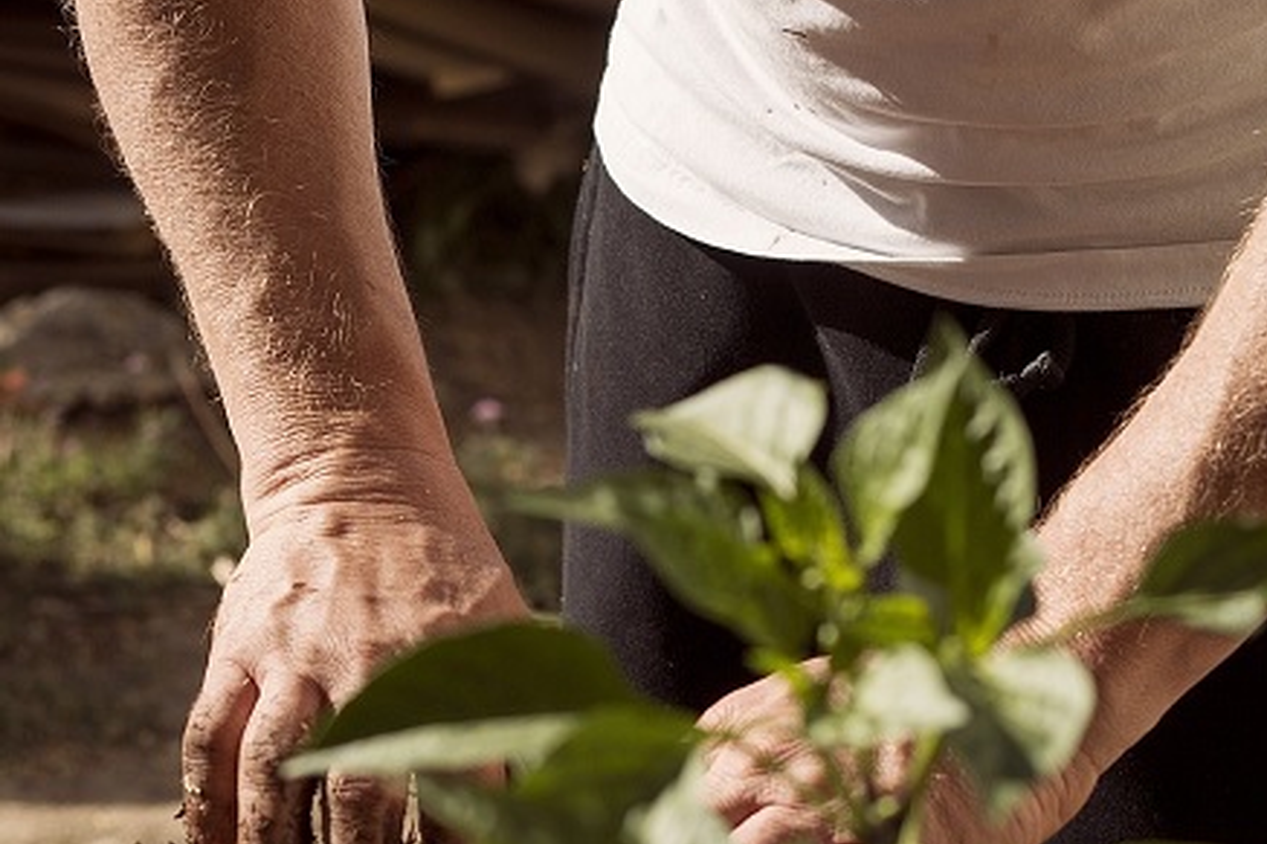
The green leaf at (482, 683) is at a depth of 1.09 metres.
